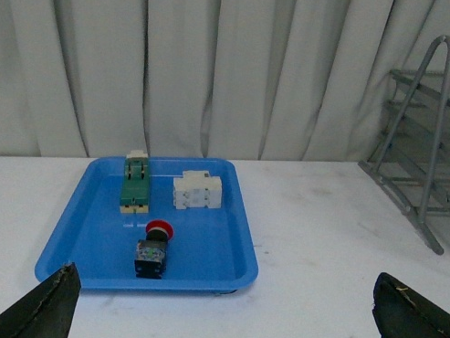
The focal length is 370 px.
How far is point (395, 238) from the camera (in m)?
0.548
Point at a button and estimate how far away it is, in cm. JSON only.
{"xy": [152, 250], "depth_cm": 46.0}
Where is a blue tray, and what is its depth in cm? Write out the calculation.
Pixel: (83, 233)
Edges: (59, 222), (248, 226)
Apparent span = sqrt((248 - 59)^2 + (226 - 222)^2) = 189 px
Physical span ≈ 26.5 cm
Depth = focal length * physical span / apparent span = 370 * 26.5 / 189 = 51.9 cm
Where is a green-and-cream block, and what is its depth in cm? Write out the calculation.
Pixel: (135, 188)
Edges: (123, 181), (149, 181)
Apparent span = 149 - 123 = 26 px
Physical span ≈ 4.3 cm
Depth = focal length * physical span / apparent span = 370 * 4.3 / 26 = 61.2 cm
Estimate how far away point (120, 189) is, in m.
0.642
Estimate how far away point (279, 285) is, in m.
0.460
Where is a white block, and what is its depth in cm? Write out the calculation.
Pixel: (197, 192)
Edges: (173, 190), (220, 189)
Apparent span = sqrt((220 - 173)^2 + (190 - 189)^2) = 47 px
Physical span ≈ 7.7 cm
Depth = focal length * physical span / apparent span = 370 * 7.7 / 47 = 60.6 cm
